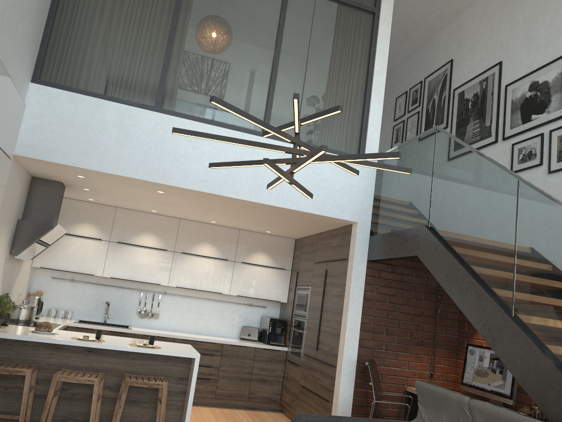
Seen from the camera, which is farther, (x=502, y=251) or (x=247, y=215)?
(x=247, y=215)

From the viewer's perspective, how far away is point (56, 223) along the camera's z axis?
549cm

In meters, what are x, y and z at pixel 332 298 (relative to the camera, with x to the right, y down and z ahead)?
(0.59, 1.00, 5.57)

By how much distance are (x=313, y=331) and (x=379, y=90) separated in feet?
9.78

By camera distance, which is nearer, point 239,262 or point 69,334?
point 69,334

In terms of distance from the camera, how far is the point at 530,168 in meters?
4.87

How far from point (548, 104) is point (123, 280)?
5585 mm

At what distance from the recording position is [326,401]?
204 inches

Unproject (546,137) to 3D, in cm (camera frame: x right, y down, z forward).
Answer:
(259, -72, 476)

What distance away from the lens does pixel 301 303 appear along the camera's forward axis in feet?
23.7

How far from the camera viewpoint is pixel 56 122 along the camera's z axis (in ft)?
14.9

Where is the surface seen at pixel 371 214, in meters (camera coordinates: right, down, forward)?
(1.00, 0.04, 5.37)

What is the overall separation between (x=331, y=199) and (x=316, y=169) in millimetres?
363

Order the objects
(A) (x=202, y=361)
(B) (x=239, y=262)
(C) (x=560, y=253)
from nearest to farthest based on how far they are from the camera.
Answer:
(C) (x=560, y=253) → (A) (x=202, y=361) → (B) (x=239, y=262)

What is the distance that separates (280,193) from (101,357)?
92.4 inches

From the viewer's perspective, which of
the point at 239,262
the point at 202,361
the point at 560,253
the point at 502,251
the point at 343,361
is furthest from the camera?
the point at 239,262

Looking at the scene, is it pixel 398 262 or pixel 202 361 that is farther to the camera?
pixel 202 361

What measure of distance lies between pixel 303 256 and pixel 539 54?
3.72 metres

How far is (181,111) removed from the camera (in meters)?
4.95

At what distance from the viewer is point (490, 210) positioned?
3.61 meters

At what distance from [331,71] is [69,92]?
2.77 metres

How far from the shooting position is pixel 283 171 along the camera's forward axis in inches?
88.8

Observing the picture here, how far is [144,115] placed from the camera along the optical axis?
479cm
